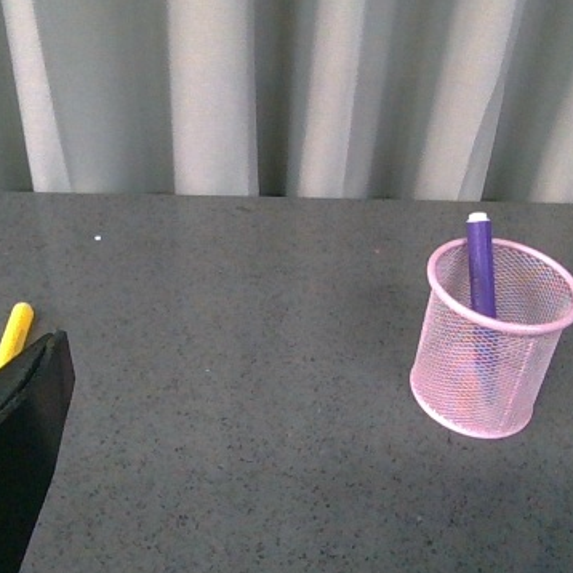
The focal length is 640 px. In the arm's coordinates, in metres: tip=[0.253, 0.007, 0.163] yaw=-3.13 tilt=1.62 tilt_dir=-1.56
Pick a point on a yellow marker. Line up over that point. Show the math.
Yellow marker: at (15, 335)
Spot straight below the gripper: below the image
Gap right in the image ~ -0.177 m
Gap up in the image ~ 0.285 m
Image right, in the arm's axes = (cos(yaw), sin(yaw)) = (cos(-3.13), sin(-3.13)) = (-1.000, -0.012)
Image up, in the arm's axes = (-sin(yaw), cos(yaw)) = (0.012, -1.000)
Move = gap right * image right + gap up * image up = -0.177 * (-1.000, -0.012) + 0.285 * (0.012, -1.000) = (0.180, -0.283) m
New position = tip + move = (0.253, 0.007) + (0.180, -0.283) = (0.433, -0.276) m
Distance to move = sqrt(0.180**2 + (-0.283)**2) = 0.335 m
Lined up to begin with (within 0.02 m)? 0.335 >= 0.02, so no
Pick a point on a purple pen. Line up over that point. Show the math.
Purple pen: at (480, 242)
Spot straight below the gripper: below the image
Gap right in the image ~ 0.133 m
Gap up in the image ~ 0.269 m
Image right, in the arm's axes = (cos(yaw), sin(yaw)) = (cos(-3.13), sin(-3.13)) = (-1.000, -0.012)
Image up, in the arm's axes = (-sin(yaw), cos(yaw)) = (0.012, -1.000)
Move = gap right * image right + gap up * image up = 0.133 * (-1.000, -0.012) + 0.269 * (0.012, -1.000) = (-0.130, -0.271) m
New position = tip + move = (0.253, 0.007) + (-0.130, -0.271) = (0.123, -0.264) m
Distance to move = sqrt((-0.130)**2 + (-0.271)**2) = 0.301 m
Lined up to begin with (within 0.02 m)? 0.301 >= 0.02, so no
